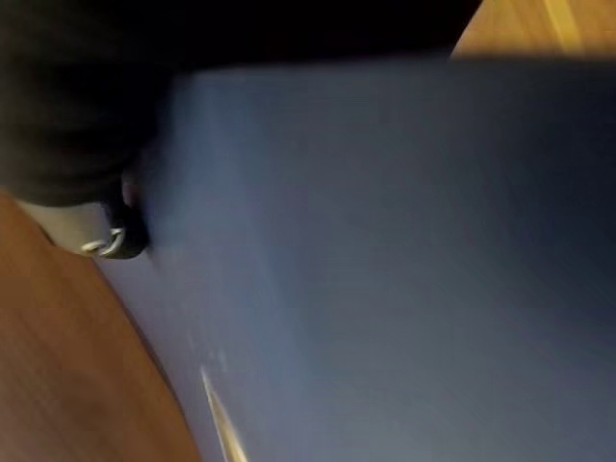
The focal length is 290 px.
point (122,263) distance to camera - 13.8 cm
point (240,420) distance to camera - 12.9 cm
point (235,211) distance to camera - 9.2 cm
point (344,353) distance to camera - 8.7 cm
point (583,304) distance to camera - 5.0 cm
